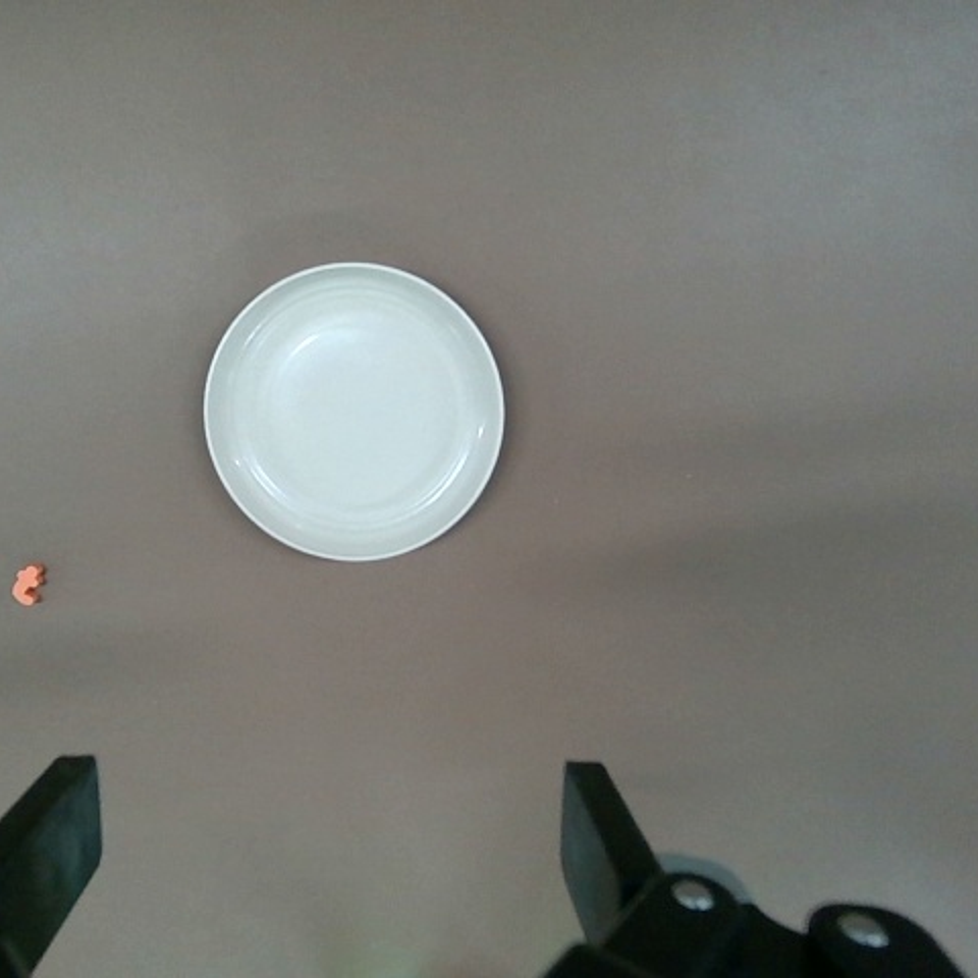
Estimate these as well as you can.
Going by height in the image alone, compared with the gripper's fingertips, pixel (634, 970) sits lower.
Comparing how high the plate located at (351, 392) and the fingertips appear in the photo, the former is higher.
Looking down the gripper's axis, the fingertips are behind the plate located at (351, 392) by 38.5 cm.
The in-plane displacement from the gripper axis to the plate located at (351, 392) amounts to 1.2 cm left and 8.4 cm up.
